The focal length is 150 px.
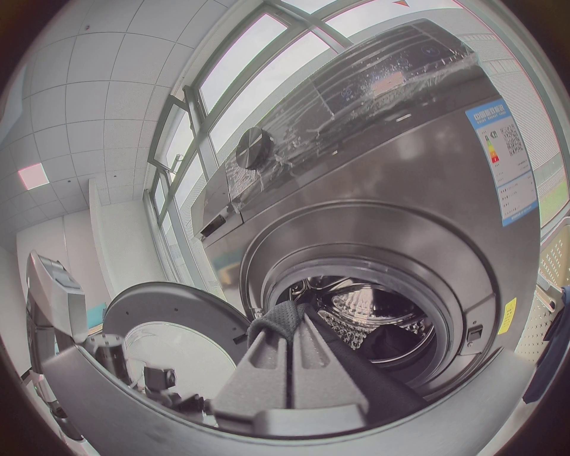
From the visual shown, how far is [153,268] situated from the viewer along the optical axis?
8.791 ft

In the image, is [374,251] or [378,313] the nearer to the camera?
[374,251]

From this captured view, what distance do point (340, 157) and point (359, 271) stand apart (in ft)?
0.409

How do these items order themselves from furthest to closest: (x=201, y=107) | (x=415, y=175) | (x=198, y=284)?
1. (x=198, y=284)
2. (x=201, y=107)
3. (x=415, y=175)

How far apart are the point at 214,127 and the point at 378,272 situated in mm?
1901

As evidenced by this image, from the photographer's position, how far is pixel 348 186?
0.479 feet

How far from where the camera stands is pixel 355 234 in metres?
0.161

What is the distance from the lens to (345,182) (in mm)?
147

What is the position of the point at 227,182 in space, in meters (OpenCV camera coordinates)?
(-0.098, -0.077, 0.245)

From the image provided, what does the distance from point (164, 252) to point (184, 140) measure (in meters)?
2.524

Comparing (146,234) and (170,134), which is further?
(146,234)

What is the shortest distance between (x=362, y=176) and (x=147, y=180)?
4.271 metres

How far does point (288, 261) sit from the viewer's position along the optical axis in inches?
8.92

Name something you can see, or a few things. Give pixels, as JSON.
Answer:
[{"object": "windows", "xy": [237, 77]}]

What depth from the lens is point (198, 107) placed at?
143.5 cm

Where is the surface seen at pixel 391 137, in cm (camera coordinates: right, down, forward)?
(9.5, -8.1, 11.0)

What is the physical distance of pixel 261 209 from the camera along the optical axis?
21.8 cm

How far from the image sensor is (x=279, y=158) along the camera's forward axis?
17.2 cm
